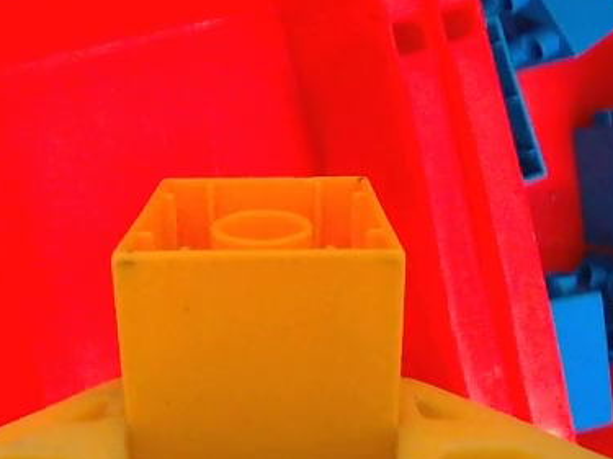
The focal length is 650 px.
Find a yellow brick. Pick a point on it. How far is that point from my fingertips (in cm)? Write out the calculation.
Where the fingertips would meet: at (266, 417), depth ≈ 9.4 cm
Yellow brick: at (260, 286), depth ≈ 7.3 cm
Ahead = object depth − fingertip depth = 7.3 − 9.4 = -2.1 cm
Right of the fingertips ≈ -0.1 cm
Down from the fingertips ≈ -2.3 cm
Distance = √(ahead² + right² + down²) = √((-2.1)² + (-0.1)² + (-2.3)²) = 3.1 cm
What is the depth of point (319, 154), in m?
0.194
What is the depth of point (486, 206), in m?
0.124
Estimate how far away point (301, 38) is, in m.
0.181
